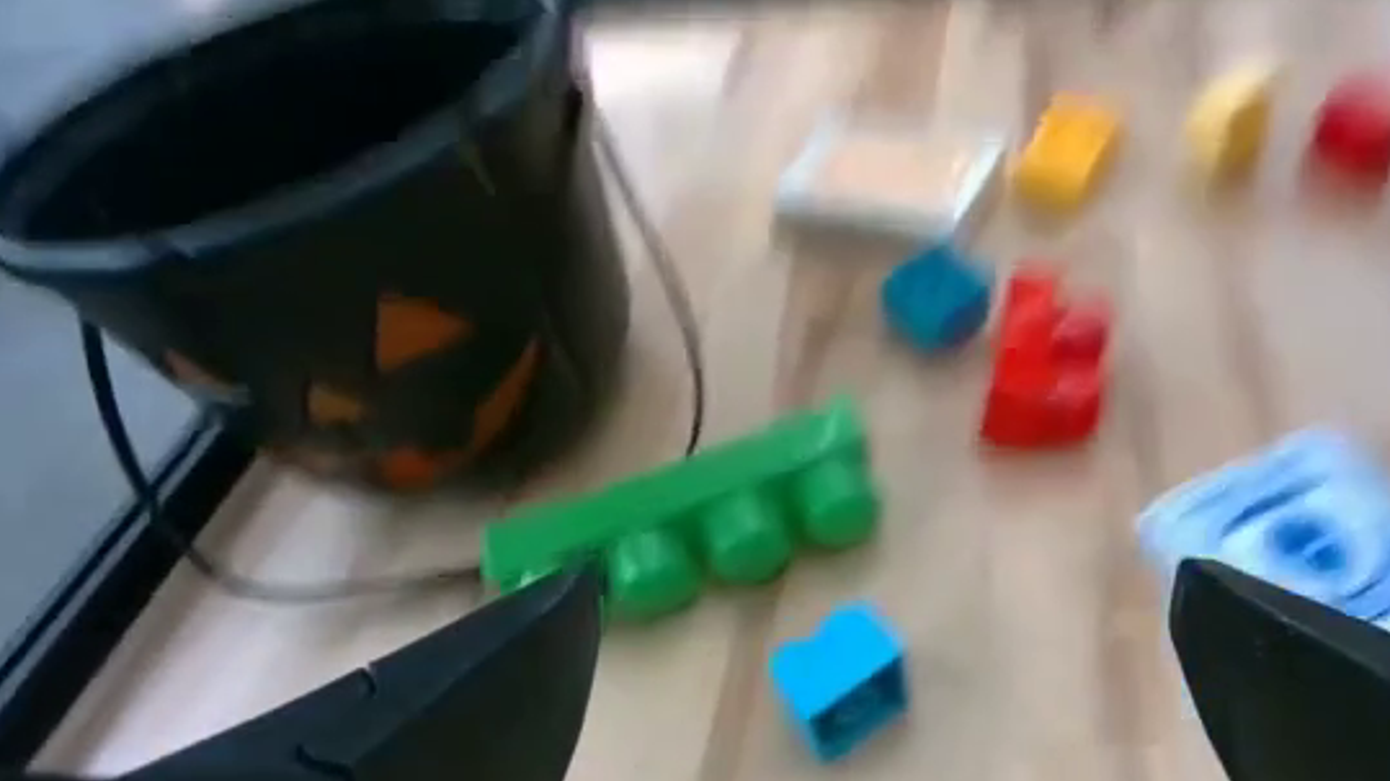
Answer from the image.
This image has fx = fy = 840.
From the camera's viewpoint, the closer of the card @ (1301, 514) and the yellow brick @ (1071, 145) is the card.
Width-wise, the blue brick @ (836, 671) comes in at 3.4cm.
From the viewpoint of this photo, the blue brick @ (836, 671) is 21.9cm away.
